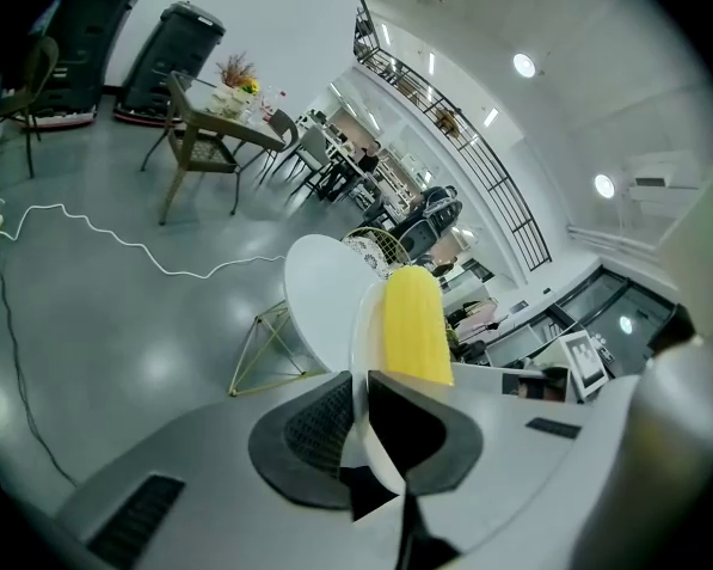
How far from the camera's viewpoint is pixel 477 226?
14.368 feet

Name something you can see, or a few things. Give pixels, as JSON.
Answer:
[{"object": "white plate", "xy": [366, 337]}]

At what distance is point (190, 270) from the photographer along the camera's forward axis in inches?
28.80

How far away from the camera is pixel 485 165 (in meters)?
3.502

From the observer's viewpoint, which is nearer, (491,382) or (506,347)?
(491,382)

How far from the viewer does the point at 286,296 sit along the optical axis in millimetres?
319

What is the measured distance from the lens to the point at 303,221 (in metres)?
1.934

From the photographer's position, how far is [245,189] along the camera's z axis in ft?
4.613

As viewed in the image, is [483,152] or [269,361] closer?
[269,361]

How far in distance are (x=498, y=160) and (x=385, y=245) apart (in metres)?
4.903

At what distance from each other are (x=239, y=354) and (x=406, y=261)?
3.648 feet

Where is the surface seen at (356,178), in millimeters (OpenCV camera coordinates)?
(0, -1832, 2850)

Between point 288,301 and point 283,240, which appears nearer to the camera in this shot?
point 288,301

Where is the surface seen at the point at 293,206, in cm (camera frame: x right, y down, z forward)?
(-73.1, -91.5, 193.4)

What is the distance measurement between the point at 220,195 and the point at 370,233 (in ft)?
3.967

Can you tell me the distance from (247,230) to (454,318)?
16.320 feet

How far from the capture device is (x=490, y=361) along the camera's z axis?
11.680 feet

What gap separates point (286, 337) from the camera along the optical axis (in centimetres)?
99.7
